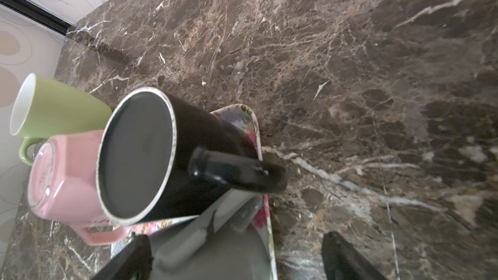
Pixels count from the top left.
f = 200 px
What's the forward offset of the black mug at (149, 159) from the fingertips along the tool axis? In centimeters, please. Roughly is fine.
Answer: 3 cm
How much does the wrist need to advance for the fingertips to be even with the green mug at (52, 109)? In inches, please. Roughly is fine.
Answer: 8 in
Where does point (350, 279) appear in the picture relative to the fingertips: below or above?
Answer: Below
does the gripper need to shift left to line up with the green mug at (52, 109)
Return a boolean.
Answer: True
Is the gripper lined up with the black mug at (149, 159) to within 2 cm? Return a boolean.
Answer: False
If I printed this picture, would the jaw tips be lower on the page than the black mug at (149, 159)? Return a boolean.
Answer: True
